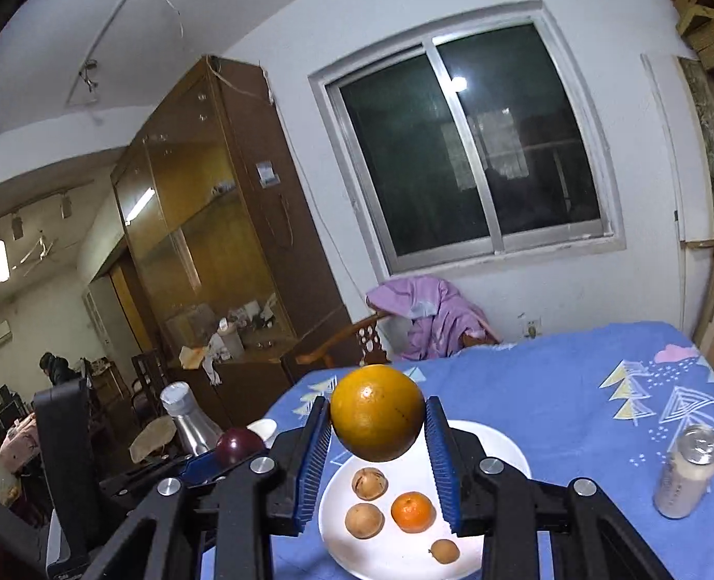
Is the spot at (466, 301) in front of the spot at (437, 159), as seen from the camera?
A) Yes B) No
A
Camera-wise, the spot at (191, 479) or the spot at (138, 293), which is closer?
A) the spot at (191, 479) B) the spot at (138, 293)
A
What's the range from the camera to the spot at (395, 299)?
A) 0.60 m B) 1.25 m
B
